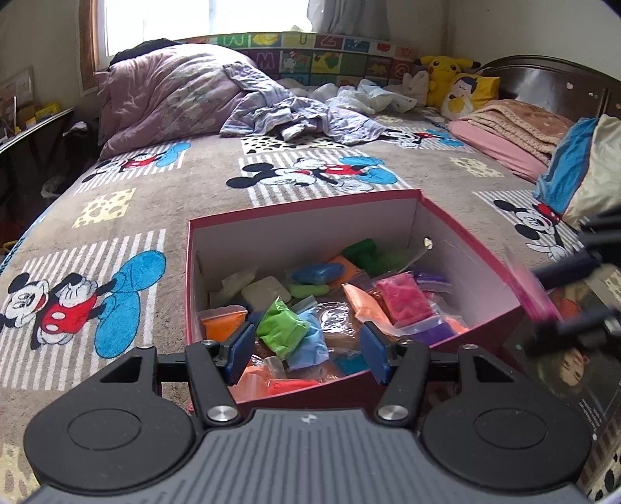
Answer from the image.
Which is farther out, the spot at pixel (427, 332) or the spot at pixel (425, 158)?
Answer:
the spot at pixel (425, 158)
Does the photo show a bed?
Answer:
yep
